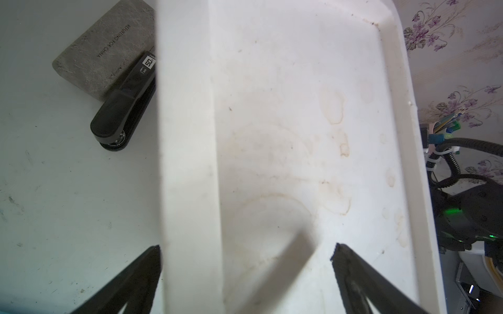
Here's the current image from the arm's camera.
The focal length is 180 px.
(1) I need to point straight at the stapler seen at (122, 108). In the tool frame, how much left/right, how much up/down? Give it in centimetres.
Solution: 16.7 left, 3.4 up
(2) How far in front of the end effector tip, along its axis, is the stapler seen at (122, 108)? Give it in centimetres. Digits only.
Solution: 17.2
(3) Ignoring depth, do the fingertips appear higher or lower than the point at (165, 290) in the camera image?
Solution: higher
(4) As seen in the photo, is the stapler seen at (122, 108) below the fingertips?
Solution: no
